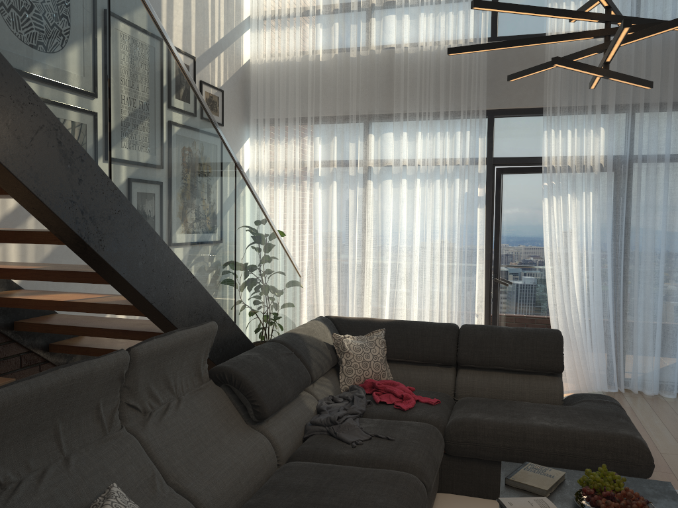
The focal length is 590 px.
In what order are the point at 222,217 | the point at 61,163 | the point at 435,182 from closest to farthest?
the point at 61,163 < the point at 222,217 < the point at 435,182

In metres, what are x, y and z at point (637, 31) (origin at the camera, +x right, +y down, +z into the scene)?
(1.03, -0.77, 2.03)

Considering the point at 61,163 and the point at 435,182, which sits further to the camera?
the point at 435,182

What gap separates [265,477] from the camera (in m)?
2.49

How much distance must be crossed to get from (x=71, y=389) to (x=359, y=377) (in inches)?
82.9

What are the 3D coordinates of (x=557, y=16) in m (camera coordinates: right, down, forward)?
(0.78, -0.85, 2.11)

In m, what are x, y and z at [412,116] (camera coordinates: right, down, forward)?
(0.67, -1.26, 5.40)

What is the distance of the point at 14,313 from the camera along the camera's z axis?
323cm

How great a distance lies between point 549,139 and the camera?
5.05 m

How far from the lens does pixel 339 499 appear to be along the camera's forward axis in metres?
2.18

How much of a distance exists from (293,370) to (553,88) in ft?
11.9

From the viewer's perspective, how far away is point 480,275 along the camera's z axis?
5.30 metres

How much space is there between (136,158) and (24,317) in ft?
4.98

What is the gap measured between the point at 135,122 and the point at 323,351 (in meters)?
1.82

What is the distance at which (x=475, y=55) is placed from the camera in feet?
17.1

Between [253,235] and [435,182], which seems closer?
[253,235]

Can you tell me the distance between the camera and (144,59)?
7.91 ft

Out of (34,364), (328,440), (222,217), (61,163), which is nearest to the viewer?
(61,163)

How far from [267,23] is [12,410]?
4971 mm

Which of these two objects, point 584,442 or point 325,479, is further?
point 584,442

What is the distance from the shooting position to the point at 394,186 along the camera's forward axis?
5.50 metres

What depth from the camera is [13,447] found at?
1.65m

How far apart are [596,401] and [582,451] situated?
68cm
